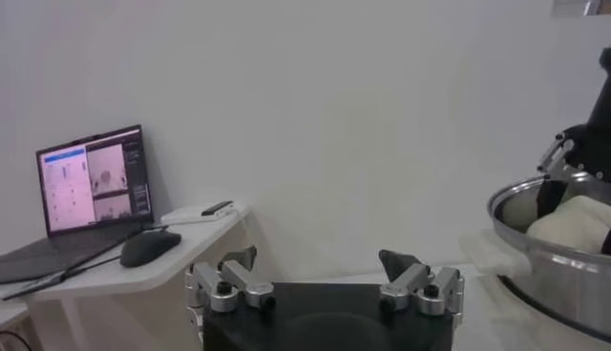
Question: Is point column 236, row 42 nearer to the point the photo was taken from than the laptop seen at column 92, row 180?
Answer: Yes.

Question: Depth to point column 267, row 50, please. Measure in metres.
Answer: 0.717m.

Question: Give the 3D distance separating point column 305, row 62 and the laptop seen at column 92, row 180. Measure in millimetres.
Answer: 668mm.

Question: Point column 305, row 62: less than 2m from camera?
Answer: Yes.

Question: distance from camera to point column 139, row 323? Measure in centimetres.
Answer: 93.9cm.

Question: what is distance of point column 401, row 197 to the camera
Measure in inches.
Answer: 27.4in.

